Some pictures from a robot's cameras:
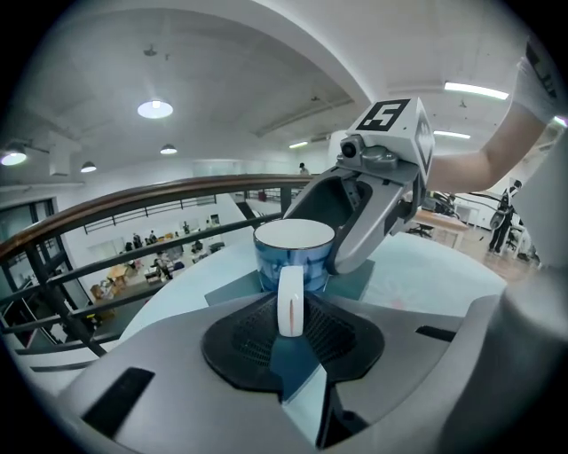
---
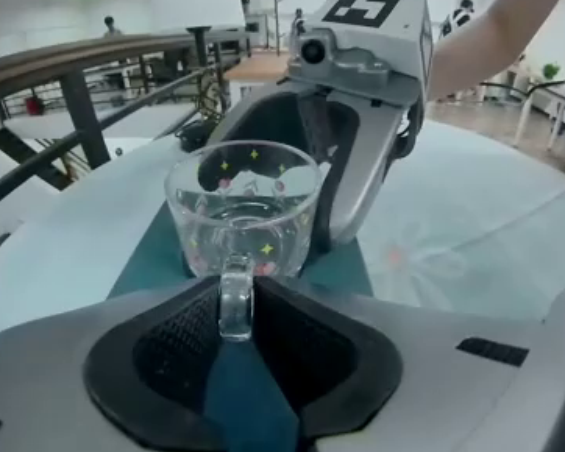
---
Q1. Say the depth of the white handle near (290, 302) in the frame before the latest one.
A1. 3.4 inches

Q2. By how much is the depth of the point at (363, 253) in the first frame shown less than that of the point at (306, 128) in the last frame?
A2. 3.2 inches

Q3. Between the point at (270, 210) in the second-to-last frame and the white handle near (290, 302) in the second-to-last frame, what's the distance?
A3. 206.2 inches

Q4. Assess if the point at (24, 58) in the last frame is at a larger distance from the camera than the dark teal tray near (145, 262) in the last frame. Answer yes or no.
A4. Yes

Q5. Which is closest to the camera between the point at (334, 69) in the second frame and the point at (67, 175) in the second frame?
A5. The point at (334, 69) in the second frame

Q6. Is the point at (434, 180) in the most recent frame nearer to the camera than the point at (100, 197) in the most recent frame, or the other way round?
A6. The point at (100, 197) in the most recent frame

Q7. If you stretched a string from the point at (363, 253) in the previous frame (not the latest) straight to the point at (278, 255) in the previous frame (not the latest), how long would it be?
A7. 2.6 inches

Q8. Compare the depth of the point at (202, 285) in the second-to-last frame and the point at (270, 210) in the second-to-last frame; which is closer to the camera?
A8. The point at (202, 285) in the second-to-last frame

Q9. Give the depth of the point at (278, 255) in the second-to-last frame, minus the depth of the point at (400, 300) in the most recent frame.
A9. -4.4 inches

